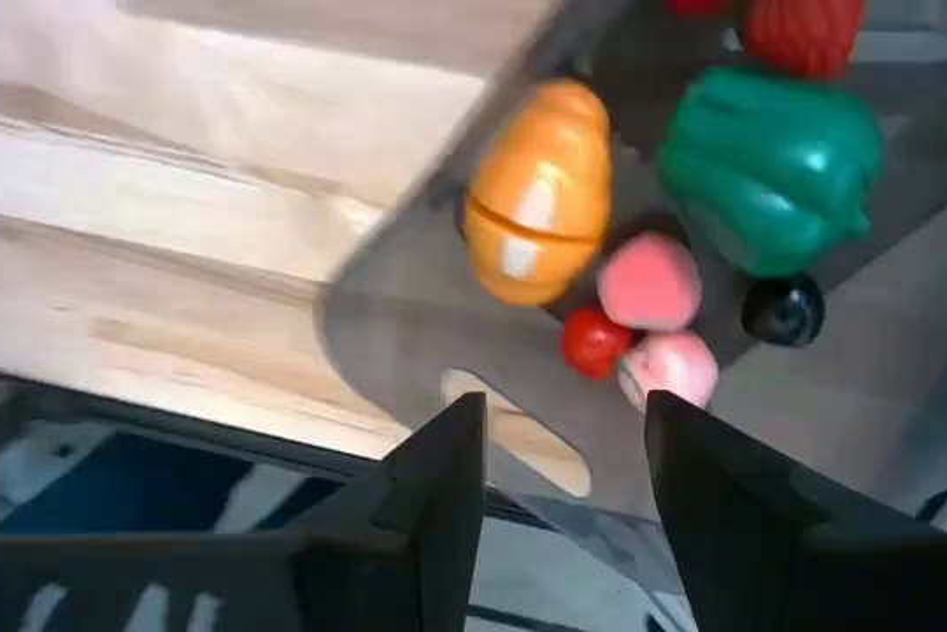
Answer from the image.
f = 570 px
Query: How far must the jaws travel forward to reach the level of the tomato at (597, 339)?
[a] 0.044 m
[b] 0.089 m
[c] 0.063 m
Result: [b]
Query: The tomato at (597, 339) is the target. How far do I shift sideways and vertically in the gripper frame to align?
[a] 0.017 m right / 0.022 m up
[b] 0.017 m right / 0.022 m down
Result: [b]
